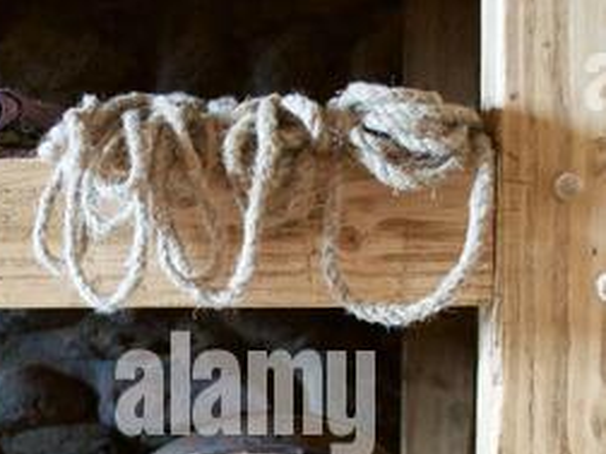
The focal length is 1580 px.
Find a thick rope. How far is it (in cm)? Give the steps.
Pixel: (251, 162)
Endpoints: (39, 205), (491, 166)
Span in the image = √((491 - 39)² + (205 - 166)²) = 454 px
Real span ≈ 38.0 cm
Distance from the camera = focal length · real span / span in the image = 1580 · 38.0 / 454 = 132.2 cm
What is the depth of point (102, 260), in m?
1.39
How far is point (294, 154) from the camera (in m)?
1.33
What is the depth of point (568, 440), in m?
1.38
